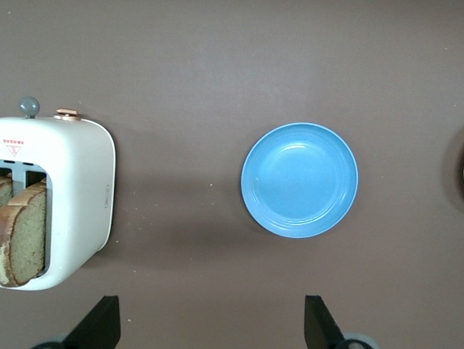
In gripper-forward terms, how far away is the blue plate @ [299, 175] from the tips?
A) 38.6 centimetres
B) 60.2 centimetres
Answer: A
how much do i slide the jaws over and up or down so they're lined up on the blue plate
A) left: 12.5 centimetres, then up: 4.1 centimetres
B) right: 12.5 centimetres, then up: 4.1 centimetres
C) right: 12.5 centimetres, then down: 4.1 centimetres
D) left: 12.5 centimetres, then down: 4.1 centimetres
Answer: B
What translation, sideways and vertical only, points the jaws at the slice @ [18, 225]?
A) left: 22.1 centimetres, then up: 0.1 centimetres
B) right: 22.1 centimetres, then up: 0.1 centimetres
Answer: A
Where does the toaster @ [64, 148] sit relative to the end effector, in its frame, along all three axes?
A) left: 19.8 centimetres, then up: 8.4 centimetres, then forward: 22.6 centimetres
B) right: 19.8 centimetres, then down: 8.4 centimetres, then forward: 22.6 centimetres
C) left: 19.8 centimetres, then down: 8.4 centimetres, then forward: 22.6 centimetres
D) right: 19.8 centimetres, then up: 8.4 centimetres, then forward: 22.6 centimetres
Answer: A
Compute the distance along the gripper's forward axis from the finger tips to the slice @ [18, 225].
A) 30.4 centimetres
B) 5.4 centimetres
C) 9.6 centimetres
D) 17.1 centimetres
Answer: D
